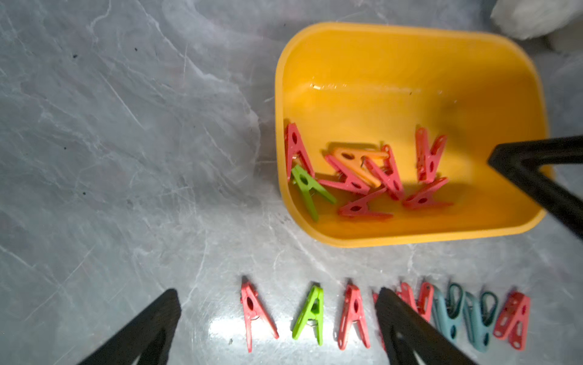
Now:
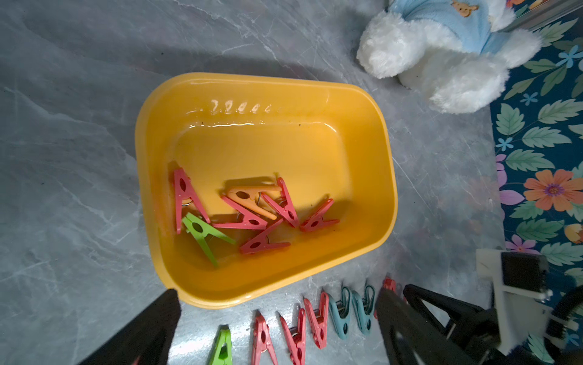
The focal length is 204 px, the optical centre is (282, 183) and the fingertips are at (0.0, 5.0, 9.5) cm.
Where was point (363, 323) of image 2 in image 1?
[478, 336]
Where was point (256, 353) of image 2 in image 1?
[346, 321]
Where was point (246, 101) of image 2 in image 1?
[365, 60]
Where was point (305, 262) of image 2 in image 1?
[406, 231]
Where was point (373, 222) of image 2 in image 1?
[498, 212]
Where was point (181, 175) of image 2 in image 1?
[294, 130]
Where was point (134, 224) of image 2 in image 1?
[250, 169]
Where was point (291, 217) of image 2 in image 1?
[395, 187]
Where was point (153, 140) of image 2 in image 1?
[285, 88]
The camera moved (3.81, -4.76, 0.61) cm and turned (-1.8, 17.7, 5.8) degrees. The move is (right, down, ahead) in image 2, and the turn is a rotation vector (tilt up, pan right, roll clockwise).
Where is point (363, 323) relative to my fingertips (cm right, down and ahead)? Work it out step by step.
Match in image 1: (478, 336)
Lens distortion: small
With the camera's turn undone = (478, 336) rotated by (1.8, -17.7, -5.8) degrees = (390, 284)
Shift in y = 284 - 323 = -39 px
Pixels from centre = 284 - 183 = 101 px
Depth = (focal length · move down - pixels from centre · move ahead) / shift = (204 · (-4.76) - 101 · 0.61) / (-39) = (-971.04 - 61.61) / (-39) = -1032.65 / (-39) = 26.5 cm
Right of the camera ≈ 10.6 cm
Down from the camera ≈ 17.2 cm
From the fingertips = (right, down, depth) - fingertips = (10.6, 17.2, 26.5) - (0.0, 5.0, 9.5) = (10.6, 12.2, 17.0) cm
Is that point where the fingertips would close? no
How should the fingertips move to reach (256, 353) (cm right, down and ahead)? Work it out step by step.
Match in image 1: (346, 321)
Lens distortion: small
With the camera's turn undone = (346, 321) rotated by (1.8, -17.7, -5.8) degrees = (293, 301)
Shift in y = 301 - 353 = -52 px
Pixels from centre = 301 - 183 = 118 px
Depth = (focal length · move down - pixels from centre · move ahead) / shift = (204 · (-4.76) - 118 · 0.61) / (-52) = (-971.04 - 71.98) / (-52) = -1043.02 / (-52) = 20.1 cm
Right of the camera ≈ -2.5 cm
Down from the camera ≈ 15.7 cm
From the fingertips = (right, down, depth) - fingertips = (-2.5, 15.7, 20.1) - (0.0, 5.0, 9.5) = (-2.5, 10.7, 10.6) cm
Is that point where the fingertips would close? no
